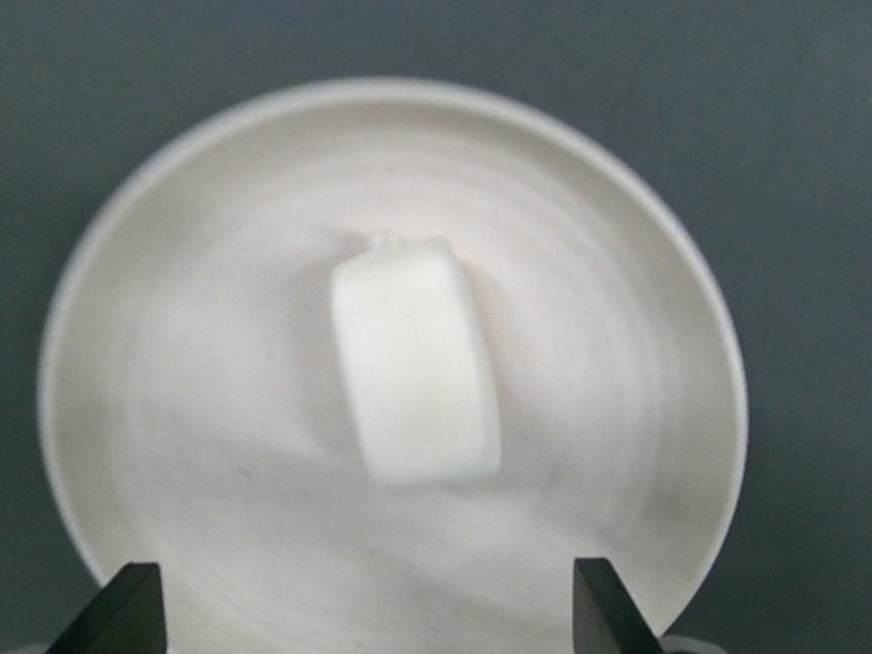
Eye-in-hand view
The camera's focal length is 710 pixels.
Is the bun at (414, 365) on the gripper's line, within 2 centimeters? No
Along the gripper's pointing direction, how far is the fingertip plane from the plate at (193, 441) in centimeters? 6.2
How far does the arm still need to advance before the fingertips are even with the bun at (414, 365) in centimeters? 5.2
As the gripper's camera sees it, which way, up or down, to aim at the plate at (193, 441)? up
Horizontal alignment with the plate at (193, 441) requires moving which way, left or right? left
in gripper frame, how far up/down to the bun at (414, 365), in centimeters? 5.1 up
